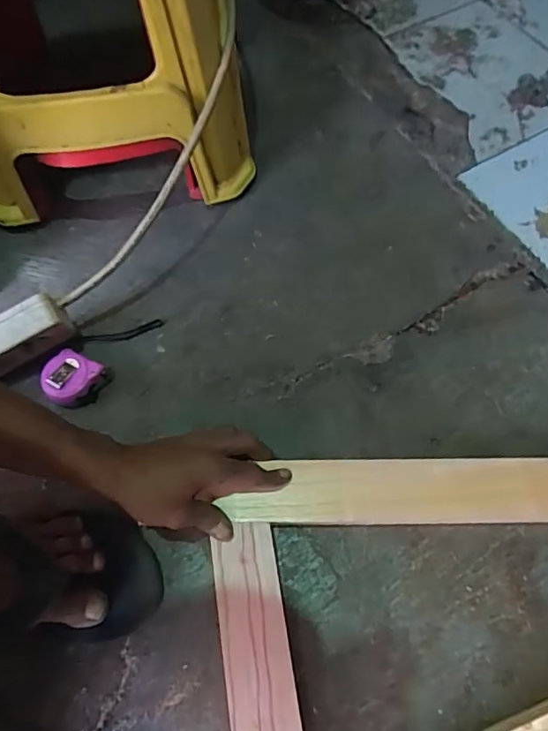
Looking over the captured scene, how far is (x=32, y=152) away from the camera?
1.864ft

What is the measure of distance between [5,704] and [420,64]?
3.132ft

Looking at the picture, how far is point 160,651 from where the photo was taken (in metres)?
0.471

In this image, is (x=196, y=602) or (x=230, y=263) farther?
(x=230, y=263)

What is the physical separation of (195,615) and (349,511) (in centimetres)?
17.3

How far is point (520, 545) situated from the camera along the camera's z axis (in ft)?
1.619

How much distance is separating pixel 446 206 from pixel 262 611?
54.3 cm

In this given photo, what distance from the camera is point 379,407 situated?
56.2cm

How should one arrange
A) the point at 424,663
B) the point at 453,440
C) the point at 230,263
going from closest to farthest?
the point at 424,663, the point at 453,440, the point at 230,263

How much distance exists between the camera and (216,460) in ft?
1.492

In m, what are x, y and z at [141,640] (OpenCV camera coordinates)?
(-0.121, 0.251, 0.474)

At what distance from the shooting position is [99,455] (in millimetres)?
415

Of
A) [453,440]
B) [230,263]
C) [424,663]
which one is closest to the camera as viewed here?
[424,663]

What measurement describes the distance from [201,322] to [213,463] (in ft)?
0.684

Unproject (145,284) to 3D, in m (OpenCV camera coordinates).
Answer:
(-0.160, -0.101, 0.632)

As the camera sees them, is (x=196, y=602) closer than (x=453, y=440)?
Yes

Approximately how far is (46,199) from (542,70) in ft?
2.516

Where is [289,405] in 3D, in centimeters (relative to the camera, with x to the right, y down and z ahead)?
(1.8, 4.4, 56.7)

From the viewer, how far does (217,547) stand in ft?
1.564

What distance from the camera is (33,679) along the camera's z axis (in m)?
0.465

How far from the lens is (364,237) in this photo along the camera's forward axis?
65.7cm

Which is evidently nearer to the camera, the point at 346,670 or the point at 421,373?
the point at 346,670

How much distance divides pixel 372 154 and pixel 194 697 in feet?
2.275
